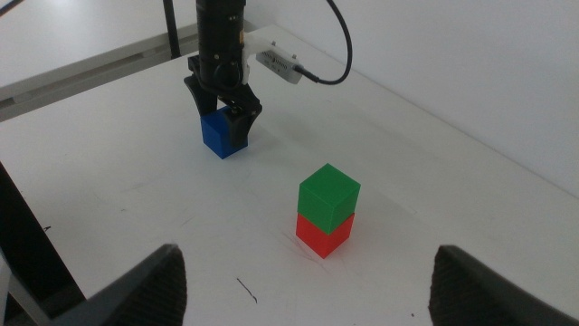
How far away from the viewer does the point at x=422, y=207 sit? 58.7 cm.
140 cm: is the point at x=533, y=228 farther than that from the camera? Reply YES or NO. NO.
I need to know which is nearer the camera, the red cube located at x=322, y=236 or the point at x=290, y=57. The red cube located at x=322, y=236.
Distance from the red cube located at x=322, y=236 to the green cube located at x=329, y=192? 6.6 cm.
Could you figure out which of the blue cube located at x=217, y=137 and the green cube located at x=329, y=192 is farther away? The blue cube.
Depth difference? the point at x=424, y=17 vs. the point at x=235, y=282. 17.6 cm.
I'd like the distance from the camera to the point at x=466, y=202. 60.0 cm.
